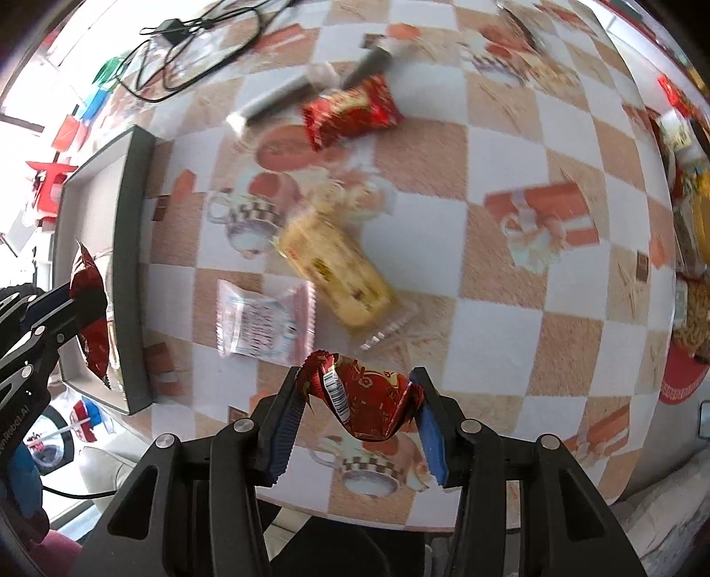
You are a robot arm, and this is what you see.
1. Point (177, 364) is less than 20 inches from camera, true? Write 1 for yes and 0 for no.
1
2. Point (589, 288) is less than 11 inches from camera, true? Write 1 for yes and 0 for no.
1
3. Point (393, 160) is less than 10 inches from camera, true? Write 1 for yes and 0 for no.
1
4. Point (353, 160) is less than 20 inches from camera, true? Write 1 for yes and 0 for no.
1
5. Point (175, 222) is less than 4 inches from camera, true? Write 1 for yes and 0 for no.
0
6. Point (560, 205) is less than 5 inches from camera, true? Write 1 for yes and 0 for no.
0
